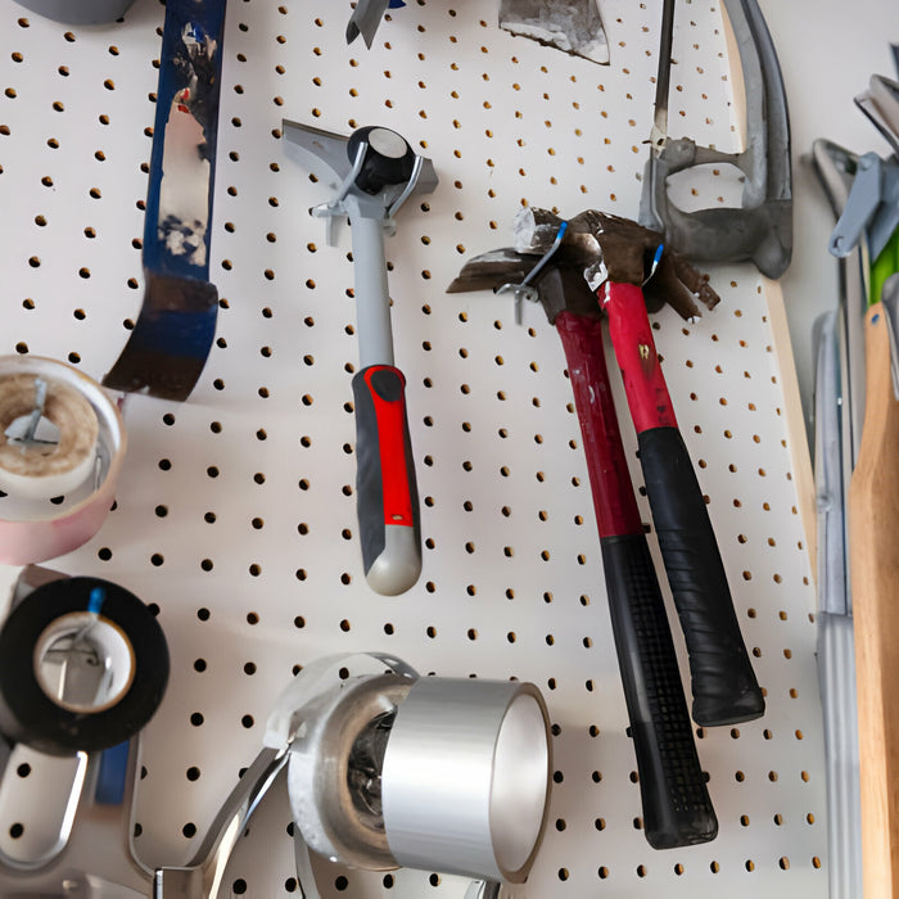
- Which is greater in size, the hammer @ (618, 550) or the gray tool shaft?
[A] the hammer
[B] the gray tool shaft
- [A]
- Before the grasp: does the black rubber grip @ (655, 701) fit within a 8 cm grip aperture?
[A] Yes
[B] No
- [A]
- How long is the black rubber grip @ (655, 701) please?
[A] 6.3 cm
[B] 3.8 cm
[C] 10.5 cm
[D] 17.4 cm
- [D]
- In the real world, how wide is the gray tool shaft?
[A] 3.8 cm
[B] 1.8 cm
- [B]
